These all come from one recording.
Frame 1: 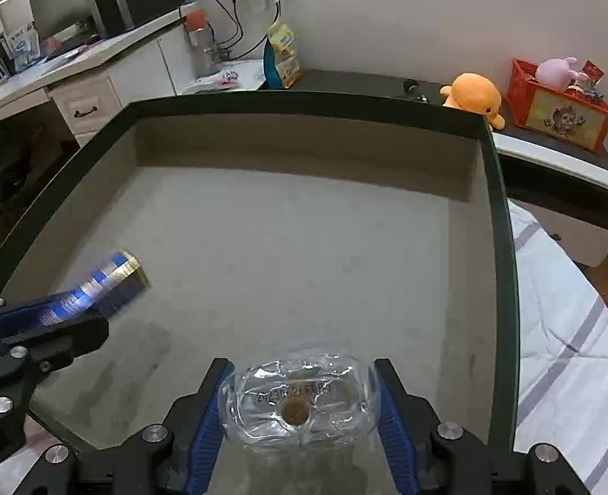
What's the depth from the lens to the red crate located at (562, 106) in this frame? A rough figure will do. The depth of the red crate located at (562, 106) is 71 centimetres.
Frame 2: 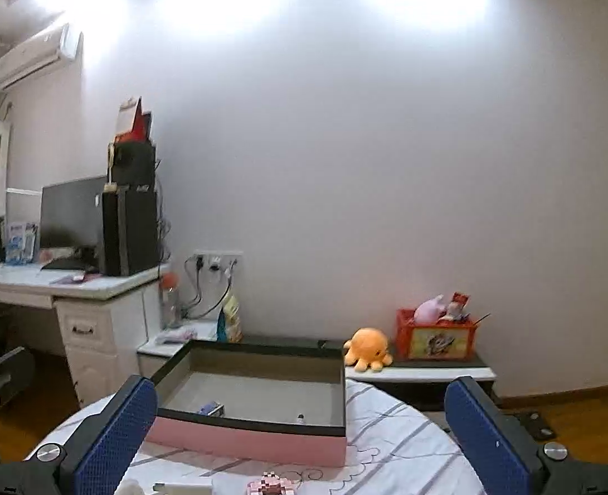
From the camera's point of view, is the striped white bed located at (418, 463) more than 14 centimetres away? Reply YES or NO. YES
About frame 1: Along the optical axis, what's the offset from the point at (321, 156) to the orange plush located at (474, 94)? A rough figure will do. The orange plush located at (474, 94) is farther from the camera than the point at (321, 156) by 52 centimetres.
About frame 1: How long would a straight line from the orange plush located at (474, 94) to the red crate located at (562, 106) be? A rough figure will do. The real-world distance between the orange plush located at (474, 94) and the red crate located at (562, 106) is approximately 30 centimetres.
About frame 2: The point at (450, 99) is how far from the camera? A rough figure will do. The camera sees the point at (450, 99) at a depth of 140 centimetres.
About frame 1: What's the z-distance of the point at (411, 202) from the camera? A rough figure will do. The point at (411, 202) sits 21 centimetres from the camera.
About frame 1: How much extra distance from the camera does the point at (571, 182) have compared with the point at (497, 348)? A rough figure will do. The camera's distance to the point at (571, 182) is greater than its distance to the point at (497, 348) by 62 centimetres.
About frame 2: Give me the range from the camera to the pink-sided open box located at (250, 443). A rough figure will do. The pink-sided open box located at (250, 443) lies at roughly 34 centimetres from the camera.
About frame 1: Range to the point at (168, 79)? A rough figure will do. From the lens, the point at (168, 79) is about 98 centimetres away.
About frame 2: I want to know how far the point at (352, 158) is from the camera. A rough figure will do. The picture puts the point at (352, 158) at a depth of 147 centimetres.
